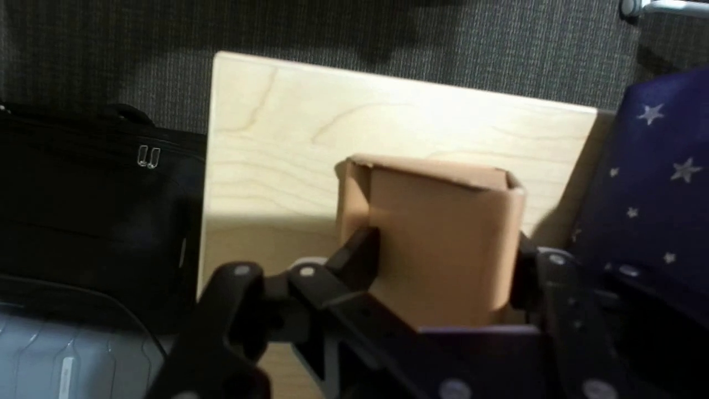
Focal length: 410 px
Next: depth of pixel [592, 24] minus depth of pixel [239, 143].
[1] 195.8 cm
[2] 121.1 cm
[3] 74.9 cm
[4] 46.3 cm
3
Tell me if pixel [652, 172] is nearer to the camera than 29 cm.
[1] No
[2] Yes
2
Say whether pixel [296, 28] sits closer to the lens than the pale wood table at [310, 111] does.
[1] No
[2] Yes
1
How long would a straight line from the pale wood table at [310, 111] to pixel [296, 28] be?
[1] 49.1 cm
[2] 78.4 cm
2
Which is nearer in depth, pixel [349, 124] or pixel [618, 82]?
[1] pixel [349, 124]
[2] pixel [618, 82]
1
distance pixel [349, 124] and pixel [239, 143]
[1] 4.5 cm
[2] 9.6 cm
1
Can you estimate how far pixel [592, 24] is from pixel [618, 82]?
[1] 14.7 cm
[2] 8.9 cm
1
